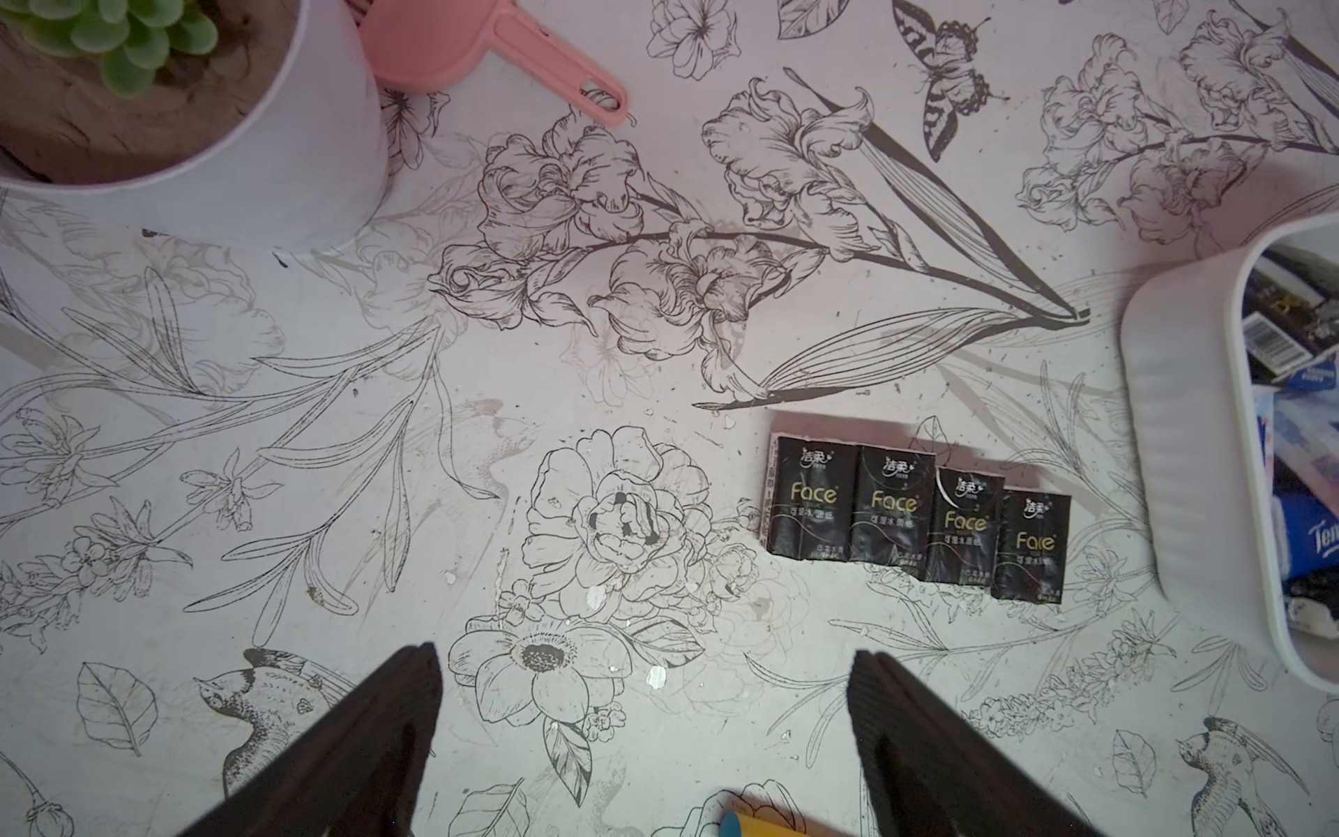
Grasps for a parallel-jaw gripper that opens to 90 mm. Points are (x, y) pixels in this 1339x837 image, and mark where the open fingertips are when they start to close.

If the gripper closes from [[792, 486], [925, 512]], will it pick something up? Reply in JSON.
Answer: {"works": false, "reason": "too_narrow"}

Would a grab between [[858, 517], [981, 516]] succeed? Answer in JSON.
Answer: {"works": false, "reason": "too_narrow"}

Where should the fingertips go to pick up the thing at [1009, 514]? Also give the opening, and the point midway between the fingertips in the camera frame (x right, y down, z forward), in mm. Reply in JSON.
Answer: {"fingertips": [[895, 589], [923, 435]], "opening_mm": 88, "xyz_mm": [155, 57, 282]}

